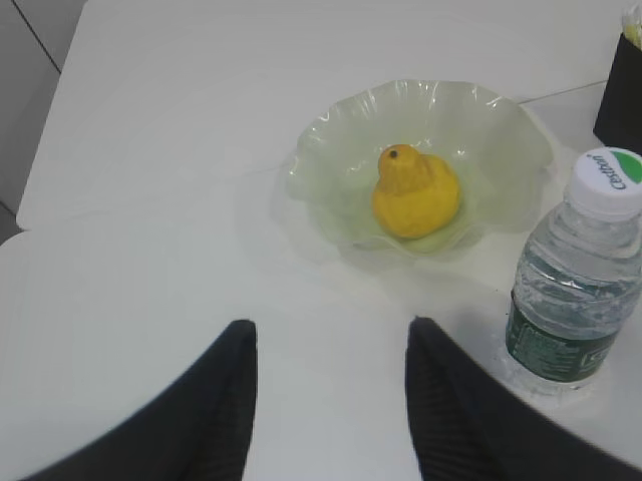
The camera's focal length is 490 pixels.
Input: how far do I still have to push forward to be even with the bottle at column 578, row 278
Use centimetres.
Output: 12.0
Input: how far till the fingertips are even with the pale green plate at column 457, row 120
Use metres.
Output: 0.385
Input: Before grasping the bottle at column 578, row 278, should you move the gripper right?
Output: Yes.
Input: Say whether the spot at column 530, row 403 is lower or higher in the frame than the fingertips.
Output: Lower.
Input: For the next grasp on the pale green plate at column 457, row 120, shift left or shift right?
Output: right
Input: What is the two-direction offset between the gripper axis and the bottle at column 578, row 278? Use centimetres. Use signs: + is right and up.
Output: 12.4, -4.0
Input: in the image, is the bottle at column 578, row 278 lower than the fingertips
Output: No.
